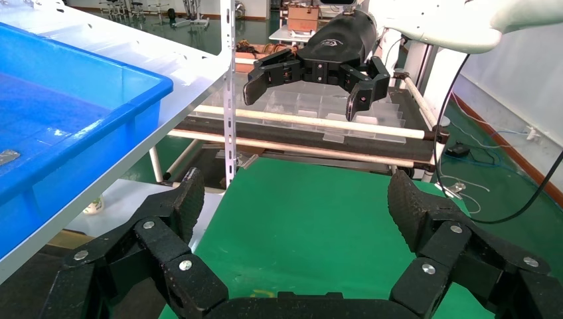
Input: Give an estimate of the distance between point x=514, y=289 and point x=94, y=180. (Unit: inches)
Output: about 12.9 inches
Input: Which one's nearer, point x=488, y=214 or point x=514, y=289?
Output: point x=514, y=289
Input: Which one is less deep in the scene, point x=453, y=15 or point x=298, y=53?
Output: point x=298, y=53
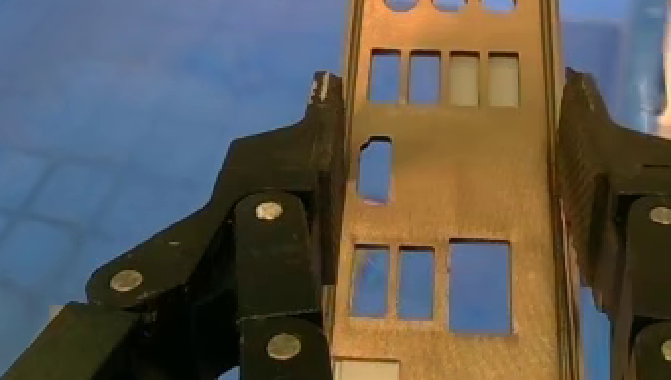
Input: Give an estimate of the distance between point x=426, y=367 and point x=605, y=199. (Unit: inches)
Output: about 1.6 inches
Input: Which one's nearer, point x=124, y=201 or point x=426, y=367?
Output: point x=426, y=367
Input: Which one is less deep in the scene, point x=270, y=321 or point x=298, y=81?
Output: point x=270, y=321
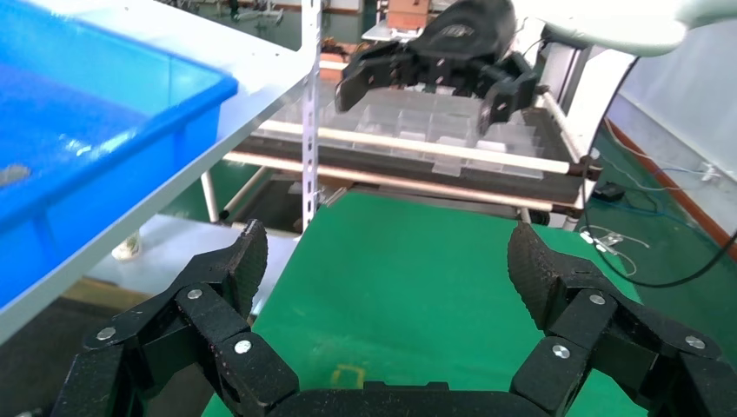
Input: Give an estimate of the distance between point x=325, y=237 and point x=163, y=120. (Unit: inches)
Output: about 17.5 inches
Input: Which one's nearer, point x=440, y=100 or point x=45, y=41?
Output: point x=45, y=41
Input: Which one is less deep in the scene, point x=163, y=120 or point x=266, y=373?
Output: point x=266, y=373
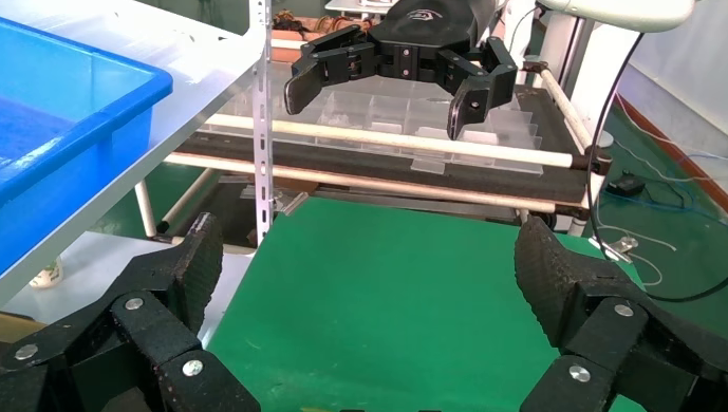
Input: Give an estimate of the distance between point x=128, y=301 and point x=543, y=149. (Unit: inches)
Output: about 41.2 inches
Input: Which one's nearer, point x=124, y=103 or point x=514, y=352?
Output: point x=124, y=103
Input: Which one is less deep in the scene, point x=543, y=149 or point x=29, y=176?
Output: point x=29, y=176
